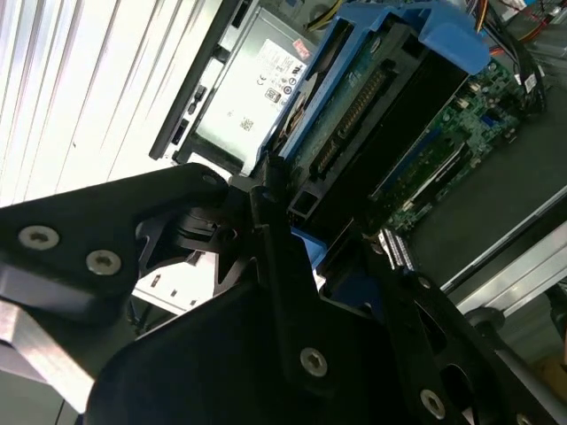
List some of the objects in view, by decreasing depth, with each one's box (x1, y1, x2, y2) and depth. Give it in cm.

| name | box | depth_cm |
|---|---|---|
| green circuit board | [367, 61, 522, 231] | 43.3 |
| green circuit board | [291, 32, 387, 170] | 11.4 |

